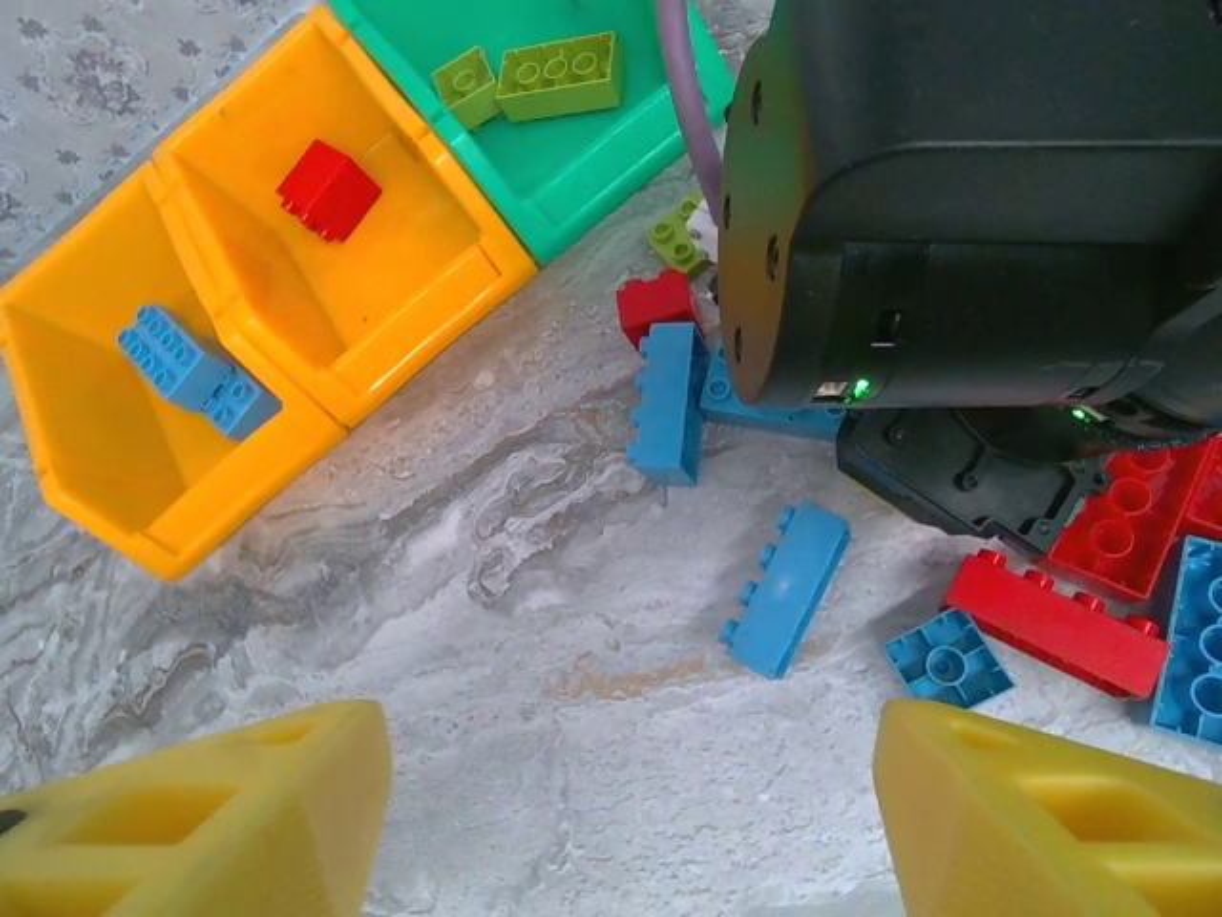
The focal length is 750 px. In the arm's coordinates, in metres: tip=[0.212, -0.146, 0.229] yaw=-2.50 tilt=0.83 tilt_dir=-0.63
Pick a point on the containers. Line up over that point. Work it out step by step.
Containers: at (409, 266)
Spot straight below the gripper: (806, 729)
Offset right in the image ≈ -0.192 m
Offset up in the image ≈ 0.238 m
Image right, in the arm's axes = (cos(yaw), sin(yaw)) = (cos(-2.50), sin(-2.50)) = (-0.801, -0.598)
Image up, in the arm's axes = (-sin(yaw), cos(yaw)) = (0.598, -0.801)
Move = offset right × image right + offset up × image up = -0.192 × (-0.801, -0.598) + 0.238 × (0.598, -0.801) = (0.296, -0.076) m
Goal = tip + move = (0.212, -0.146) + (0.296, -0.076) = (0.508, -0.222) m
Length of the move = √(0.296² + (-0.076)²) = 0.306 m
Lined up to begin with (within 0.02 m)? 0.306 ≥ 0.02, so no
